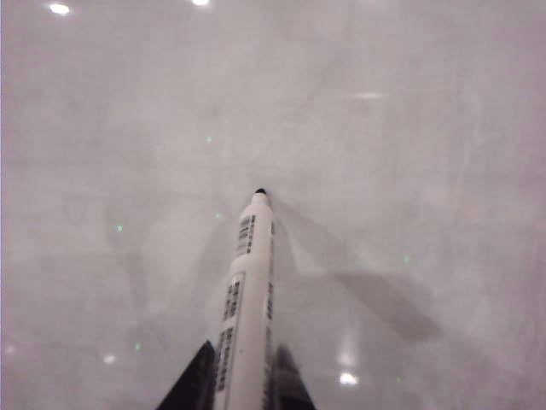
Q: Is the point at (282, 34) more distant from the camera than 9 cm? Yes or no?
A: Yes.
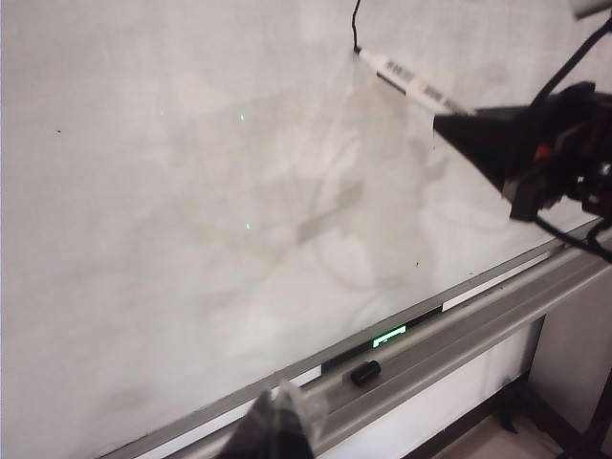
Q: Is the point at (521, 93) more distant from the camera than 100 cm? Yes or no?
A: No.
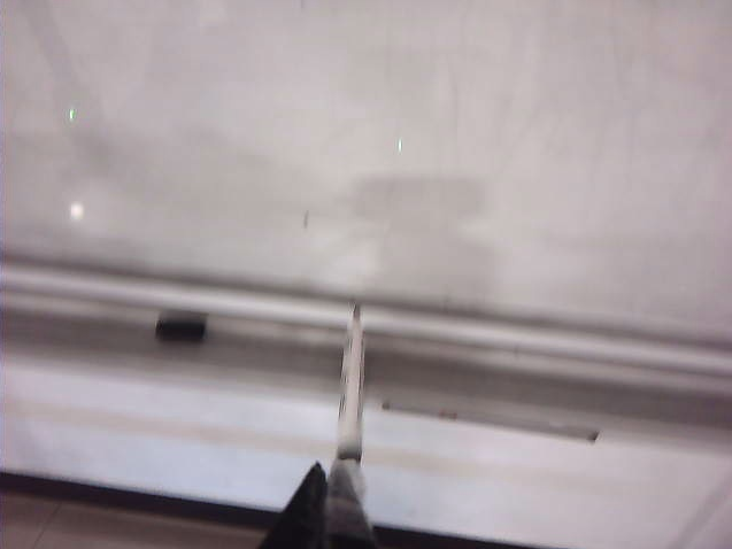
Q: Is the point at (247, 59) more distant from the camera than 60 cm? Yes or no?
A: No.
